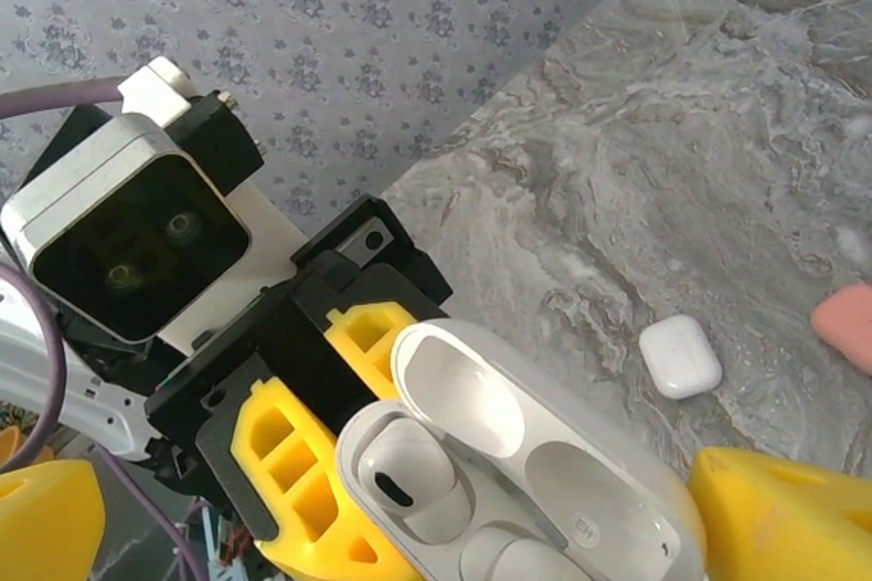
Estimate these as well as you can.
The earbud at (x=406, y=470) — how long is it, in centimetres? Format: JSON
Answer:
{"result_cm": 2.1}
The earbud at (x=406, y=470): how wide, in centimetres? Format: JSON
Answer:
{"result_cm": 1.4}
